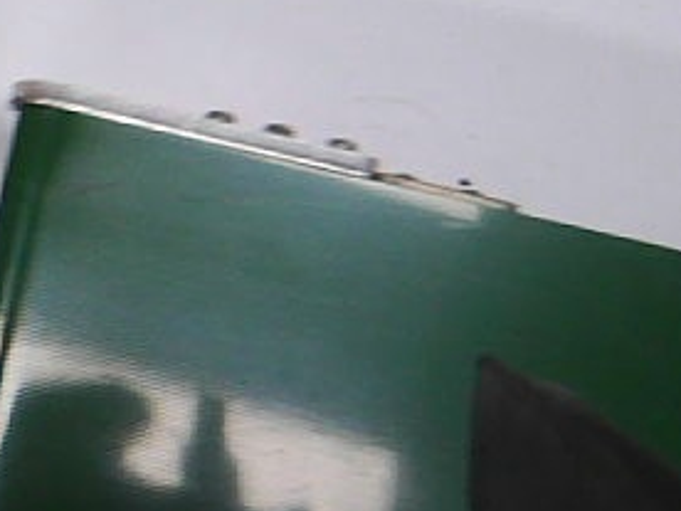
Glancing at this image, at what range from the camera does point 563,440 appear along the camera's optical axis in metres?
0.108

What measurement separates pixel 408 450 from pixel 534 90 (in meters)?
0.130

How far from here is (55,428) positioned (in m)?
0.248

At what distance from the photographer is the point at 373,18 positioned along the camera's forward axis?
13.51 inches

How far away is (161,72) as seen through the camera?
1.079 ft

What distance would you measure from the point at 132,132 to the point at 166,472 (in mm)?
72

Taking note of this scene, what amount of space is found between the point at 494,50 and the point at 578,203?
4.9cm

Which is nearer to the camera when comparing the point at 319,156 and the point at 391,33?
the point at 319,156

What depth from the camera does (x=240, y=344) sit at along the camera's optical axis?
0.845ft

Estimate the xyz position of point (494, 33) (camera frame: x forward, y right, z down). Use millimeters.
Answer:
(349, 44, -63)

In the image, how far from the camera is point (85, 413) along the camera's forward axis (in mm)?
250

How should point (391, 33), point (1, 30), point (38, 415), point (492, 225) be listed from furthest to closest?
point (391, 33) → point (1, 30) → point (492, 225) → point (38, 415)

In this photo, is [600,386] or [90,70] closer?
[600,386]

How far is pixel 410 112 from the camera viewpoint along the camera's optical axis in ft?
1.118

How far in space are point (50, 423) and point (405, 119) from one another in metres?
0.141

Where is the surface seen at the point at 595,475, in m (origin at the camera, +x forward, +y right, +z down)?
(0.102, 0.020, 0.018)

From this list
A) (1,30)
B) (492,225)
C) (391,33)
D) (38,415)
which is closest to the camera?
(38,415)

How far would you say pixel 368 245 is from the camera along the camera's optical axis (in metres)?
0.265

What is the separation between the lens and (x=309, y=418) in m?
0.259

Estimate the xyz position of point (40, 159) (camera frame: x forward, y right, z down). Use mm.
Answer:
(254, -64, -21)

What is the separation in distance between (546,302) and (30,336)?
0.365ft

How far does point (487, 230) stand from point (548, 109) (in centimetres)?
9.0

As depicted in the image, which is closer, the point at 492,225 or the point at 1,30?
the point at 492,225
